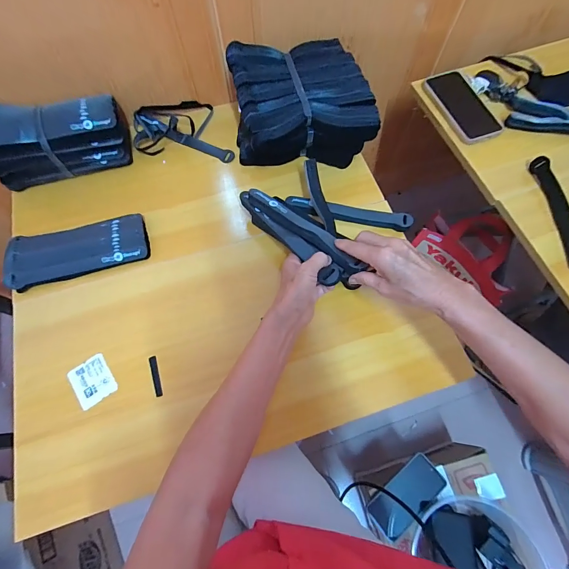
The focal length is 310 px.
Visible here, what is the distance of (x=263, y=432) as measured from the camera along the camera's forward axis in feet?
1.32

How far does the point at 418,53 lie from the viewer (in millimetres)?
642

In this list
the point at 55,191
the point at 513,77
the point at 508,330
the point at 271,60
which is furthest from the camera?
the point at 513,77

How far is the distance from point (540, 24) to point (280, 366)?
2.944ft

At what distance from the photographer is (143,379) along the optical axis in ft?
1.37

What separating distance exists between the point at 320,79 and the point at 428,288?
371 millimetres

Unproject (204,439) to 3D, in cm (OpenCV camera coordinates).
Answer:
(-7.2, 14.0, 28.4)

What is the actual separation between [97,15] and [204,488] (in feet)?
1.98

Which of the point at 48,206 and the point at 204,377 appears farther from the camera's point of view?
the point at 48,206

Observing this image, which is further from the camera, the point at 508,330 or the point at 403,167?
the point at 403,167

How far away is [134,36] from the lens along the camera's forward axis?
470 millimetres

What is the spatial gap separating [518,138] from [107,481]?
81.6 cm

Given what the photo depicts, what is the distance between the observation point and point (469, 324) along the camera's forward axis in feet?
1.02

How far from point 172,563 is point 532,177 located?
0.70 meters

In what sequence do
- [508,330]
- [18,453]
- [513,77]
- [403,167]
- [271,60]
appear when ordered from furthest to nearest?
[403,167] → [513,77] → [271,60] → [18,453] → [508,330]

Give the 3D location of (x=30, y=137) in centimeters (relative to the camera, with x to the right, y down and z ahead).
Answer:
(-37.5, -21.8, 46.2)

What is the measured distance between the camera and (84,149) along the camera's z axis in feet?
1.65

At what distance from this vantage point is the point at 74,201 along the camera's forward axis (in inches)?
21.04

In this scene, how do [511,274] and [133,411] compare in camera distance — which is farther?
[511,274]

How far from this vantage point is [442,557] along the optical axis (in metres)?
0.56

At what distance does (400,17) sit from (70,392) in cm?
81.8

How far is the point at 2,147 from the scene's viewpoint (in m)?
0.46

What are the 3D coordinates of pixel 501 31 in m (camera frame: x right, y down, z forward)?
(0.452, -0.526, 0.652)
